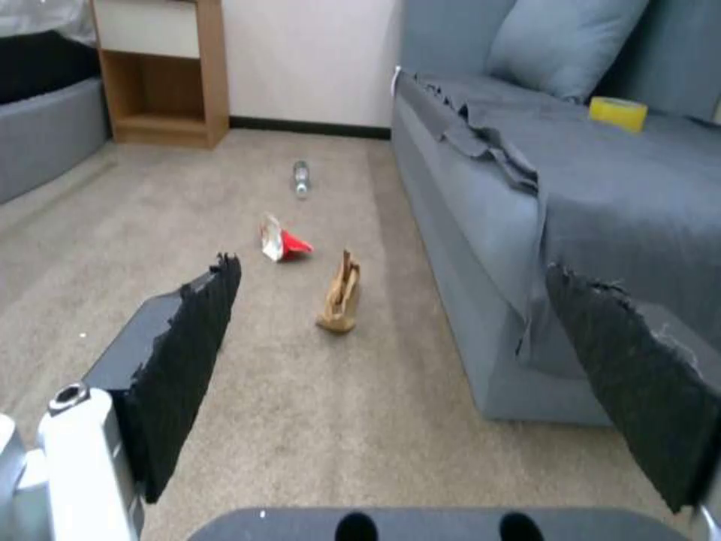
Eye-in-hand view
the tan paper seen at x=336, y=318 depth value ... 756 millimetres.
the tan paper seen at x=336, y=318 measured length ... 150 millimetres.
